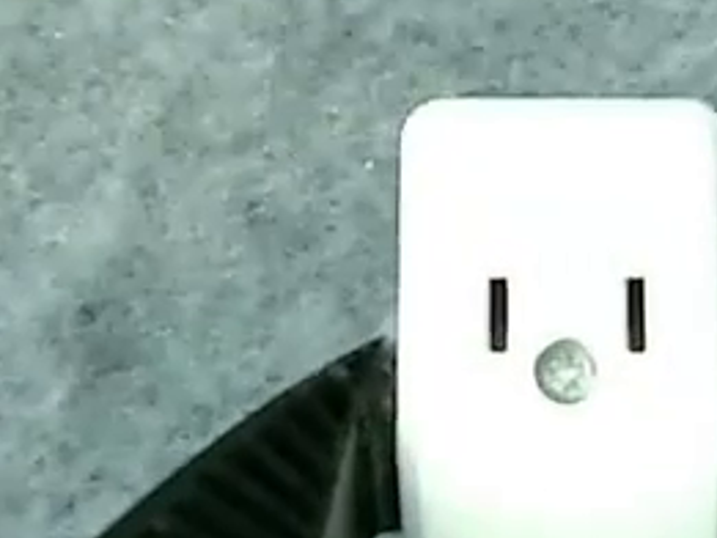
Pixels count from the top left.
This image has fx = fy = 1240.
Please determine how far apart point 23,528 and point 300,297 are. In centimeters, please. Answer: 4.9
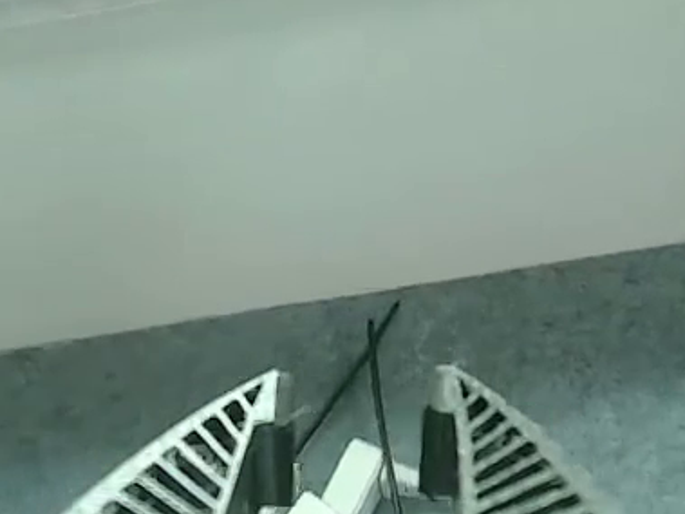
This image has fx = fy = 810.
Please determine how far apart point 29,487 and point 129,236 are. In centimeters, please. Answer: 15.3
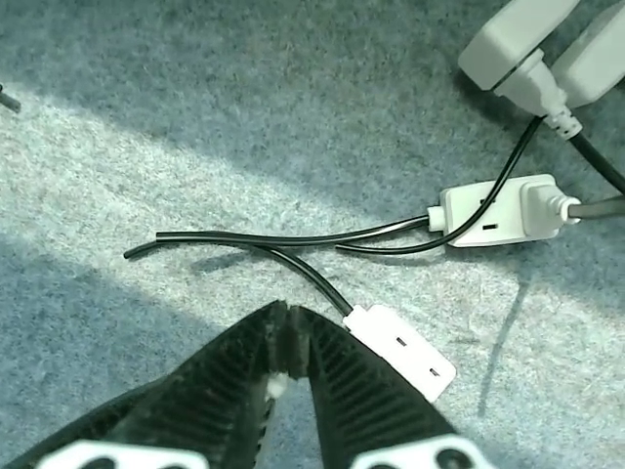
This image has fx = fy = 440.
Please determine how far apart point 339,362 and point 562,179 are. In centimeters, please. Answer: 14.3
